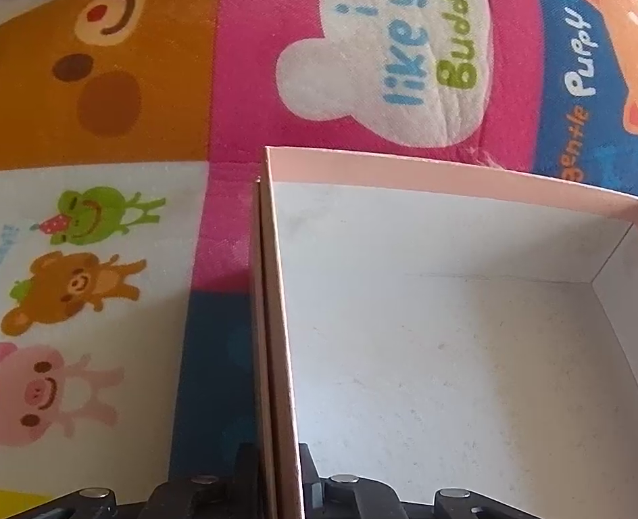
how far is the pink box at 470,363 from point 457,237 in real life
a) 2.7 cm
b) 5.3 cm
b
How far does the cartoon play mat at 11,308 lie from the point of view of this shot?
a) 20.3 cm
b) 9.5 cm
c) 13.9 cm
a
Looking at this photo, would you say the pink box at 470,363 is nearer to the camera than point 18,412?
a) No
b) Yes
a
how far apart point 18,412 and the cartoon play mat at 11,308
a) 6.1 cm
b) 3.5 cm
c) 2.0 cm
a
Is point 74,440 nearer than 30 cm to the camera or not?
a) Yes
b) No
a
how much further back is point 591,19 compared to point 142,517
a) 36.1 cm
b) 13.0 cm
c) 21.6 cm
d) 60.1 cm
c
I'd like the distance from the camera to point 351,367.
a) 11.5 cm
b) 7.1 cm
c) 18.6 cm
c
